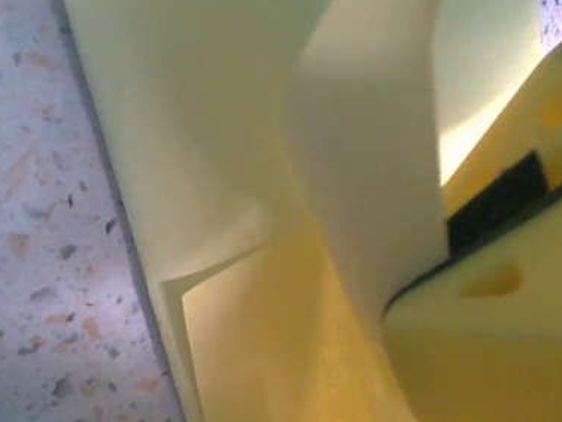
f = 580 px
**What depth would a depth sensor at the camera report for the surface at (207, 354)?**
0.085 m

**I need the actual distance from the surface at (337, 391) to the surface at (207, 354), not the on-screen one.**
0.027 m

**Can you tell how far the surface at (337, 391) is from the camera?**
0.099 m

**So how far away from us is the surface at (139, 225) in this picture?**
0.078 m

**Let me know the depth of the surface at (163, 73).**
0.079 m

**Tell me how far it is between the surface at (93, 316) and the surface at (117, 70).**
0.032 m

